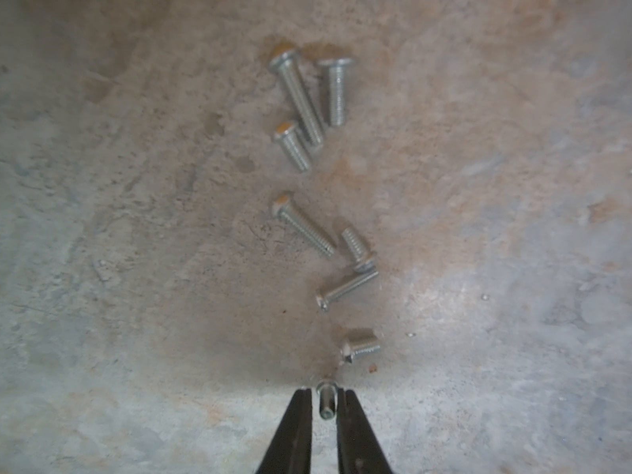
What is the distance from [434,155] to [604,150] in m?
0.046

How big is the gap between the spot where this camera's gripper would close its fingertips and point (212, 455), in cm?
6.1

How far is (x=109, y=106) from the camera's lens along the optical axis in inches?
3.10

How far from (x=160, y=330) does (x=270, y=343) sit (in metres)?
0.040

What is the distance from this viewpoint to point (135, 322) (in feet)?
0.319

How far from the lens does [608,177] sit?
0.071m

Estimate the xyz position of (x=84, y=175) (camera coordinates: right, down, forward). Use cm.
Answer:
(-7.0, -1.7, 8.5)

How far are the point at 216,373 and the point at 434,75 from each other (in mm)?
115

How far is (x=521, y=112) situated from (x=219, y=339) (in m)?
0.114

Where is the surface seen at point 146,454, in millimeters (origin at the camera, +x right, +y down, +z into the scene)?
(-72, 87, 114)

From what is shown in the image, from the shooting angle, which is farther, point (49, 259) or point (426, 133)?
point (49, 259)

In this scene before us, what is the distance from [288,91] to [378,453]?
0.088m

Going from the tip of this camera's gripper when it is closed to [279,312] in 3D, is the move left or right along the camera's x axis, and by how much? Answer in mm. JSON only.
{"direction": "left", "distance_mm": 17}

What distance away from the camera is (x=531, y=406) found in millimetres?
93

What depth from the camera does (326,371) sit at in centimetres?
9.6

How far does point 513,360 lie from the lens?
89mm

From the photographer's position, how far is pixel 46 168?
0.085 meters

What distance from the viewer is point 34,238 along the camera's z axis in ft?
0.302

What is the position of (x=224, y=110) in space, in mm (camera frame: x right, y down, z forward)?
(-25, -33, 76)

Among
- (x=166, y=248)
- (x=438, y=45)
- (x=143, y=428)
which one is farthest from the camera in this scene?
(x=143, y=428)

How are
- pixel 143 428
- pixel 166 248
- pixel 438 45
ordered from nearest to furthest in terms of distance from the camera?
pixel 438 45 < pixel 166 248 < pixel 143 428

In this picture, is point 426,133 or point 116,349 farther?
point 116,349

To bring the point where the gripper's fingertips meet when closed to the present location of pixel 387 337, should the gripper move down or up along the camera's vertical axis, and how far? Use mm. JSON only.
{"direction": "up", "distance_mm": 21}

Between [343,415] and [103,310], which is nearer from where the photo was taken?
[343,415]

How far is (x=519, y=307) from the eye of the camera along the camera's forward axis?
8.4cm

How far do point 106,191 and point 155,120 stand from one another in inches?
1.06

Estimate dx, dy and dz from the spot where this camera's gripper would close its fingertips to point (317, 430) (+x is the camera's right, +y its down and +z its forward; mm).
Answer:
(-4, 19, 10)
